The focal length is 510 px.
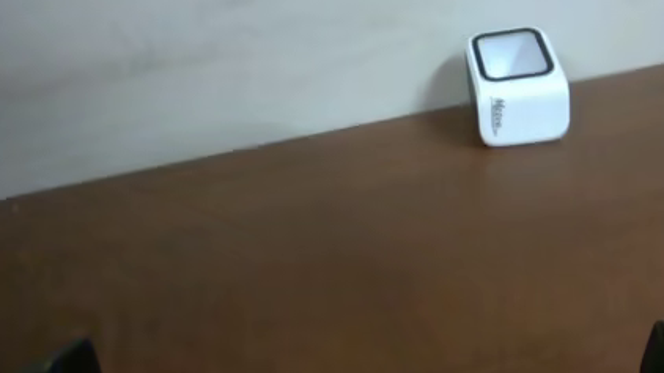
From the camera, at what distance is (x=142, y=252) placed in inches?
18.42

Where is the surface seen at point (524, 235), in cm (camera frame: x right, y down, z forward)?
(14.8, 3.7, 38.4)

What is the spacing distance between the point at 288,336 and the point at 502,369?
13.8 centimetres

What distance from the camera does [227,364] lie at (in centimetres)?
33.1

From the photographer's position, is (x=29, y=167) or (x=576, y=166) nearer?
(x=576, y=166)

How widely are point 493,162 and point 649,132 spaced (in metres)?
0.158

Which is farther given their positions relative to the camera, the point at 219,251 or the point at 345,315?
the point at 219,251

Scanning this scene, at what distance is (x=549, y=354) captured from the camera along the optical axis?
0.288 metres

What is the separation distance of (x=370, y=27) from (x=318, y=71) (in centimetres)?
7.8

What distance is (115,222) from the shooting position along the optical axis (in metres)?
0.526

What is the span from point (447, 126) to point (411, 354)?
33.1cm

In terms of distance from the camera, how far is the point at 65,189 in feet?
2.047

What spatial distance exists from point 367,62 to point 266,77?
11.9 centimetres

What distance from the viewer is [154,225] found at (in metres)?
0.504

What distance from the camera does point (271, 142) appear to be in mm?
632

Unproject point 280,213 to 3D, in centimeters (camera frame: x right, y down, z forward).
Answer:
(-4.7, 2.5, 48.0)

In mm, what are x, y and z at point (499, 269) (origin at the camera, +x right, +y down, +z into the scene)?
(119, 59, 357)

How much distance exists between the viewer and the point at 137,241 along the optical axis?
1.596 ft

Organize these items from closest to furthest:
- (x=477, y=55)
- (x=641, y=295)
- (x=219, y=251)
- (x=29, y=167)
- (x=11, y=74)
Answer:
(x=641, y=295)
(x=219, y=251)
(x=477, y=55)
(x=11, y=74)
(x=29, y=167)

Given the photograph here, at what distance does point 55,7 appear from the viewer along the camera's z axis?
548 millimetres

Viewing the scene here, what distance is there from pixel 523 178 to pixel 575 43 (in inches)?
10.20

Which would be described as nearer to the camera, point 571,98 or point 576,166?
point 576,166

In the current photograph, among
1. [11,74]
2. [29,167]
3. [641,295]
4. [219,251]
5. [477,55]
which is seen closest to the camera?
[641,295]
